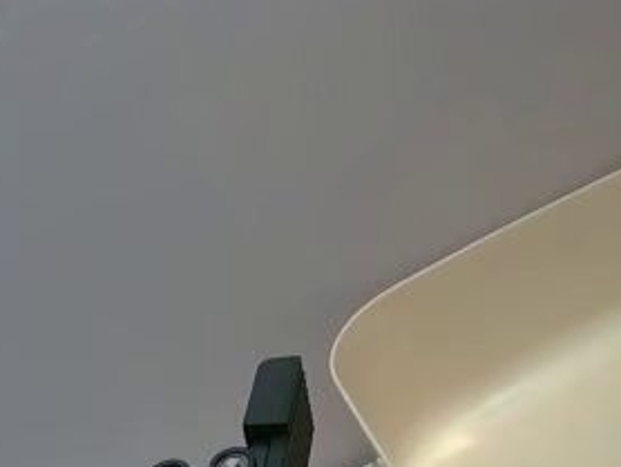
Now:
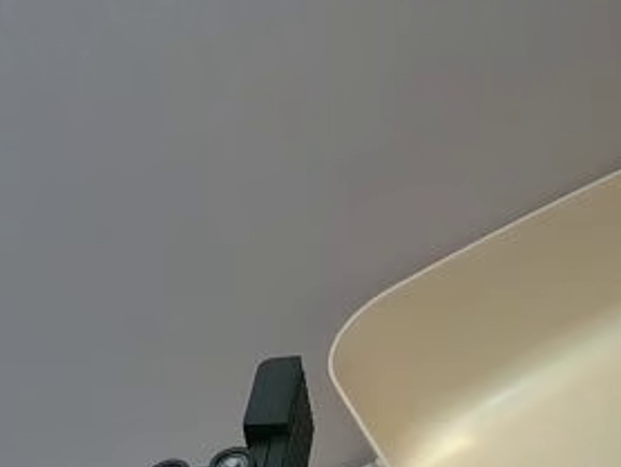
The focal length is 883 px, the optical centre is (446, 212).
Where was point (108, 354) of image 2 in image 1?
[109, 353]
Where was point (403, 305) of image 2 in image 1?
[404, 304]
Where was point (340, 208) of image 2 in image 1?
[341, 207]
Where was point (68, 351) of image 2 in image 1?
[68, 351]
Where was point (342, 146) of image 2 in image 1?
[344, 145]
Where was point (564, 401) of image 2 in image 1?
[565, 400]
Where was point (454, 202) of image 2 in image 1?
[456, 201]
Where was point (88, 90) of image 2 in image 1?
[88, 89]
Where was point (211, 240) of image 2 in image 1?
[212, 239]
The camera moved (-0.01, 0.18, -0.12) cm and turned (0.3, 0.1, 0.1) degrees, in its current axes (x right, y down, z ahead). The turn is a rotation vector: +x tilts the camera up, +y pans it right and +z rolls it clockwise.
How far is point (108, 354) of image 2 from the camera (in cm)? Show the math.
Same point in image 1: (109, 353)
Lens distortion: small
Without the rotation = (109, 353) rotated by (-0.3, -0.1, -0.1) degrees = (107, 358)
Disparity in y = 358 - 354 = 4 px, too small to triangulate
Depth ≈ 34.6 cm
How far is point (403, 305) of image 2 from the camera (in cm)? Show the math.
Same point in image 1: (404, 304)
Lens distortion: small
Without the rotation = (404, 304) rotated by (-0.3, -0.1, -0.1) degrees = (403, 309)
Disparity in y = 309 - 305 = 4 px, too small to triangulate
Depth ≈ 37.8 cm
